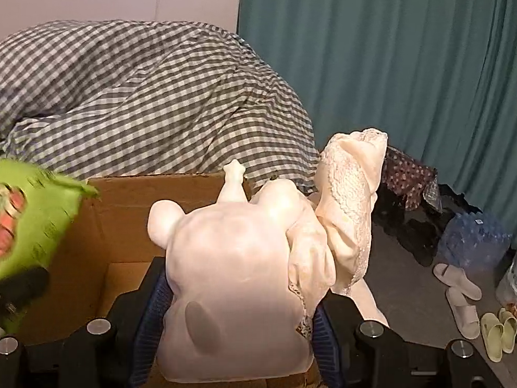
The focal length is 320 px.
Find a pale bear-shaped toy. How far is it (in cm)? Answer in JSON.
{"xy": [248, 269], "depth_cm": 9.4}
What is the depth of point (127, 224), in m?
0.42
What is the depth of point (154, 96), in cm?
50.3
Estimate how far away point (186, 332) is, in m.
0.09
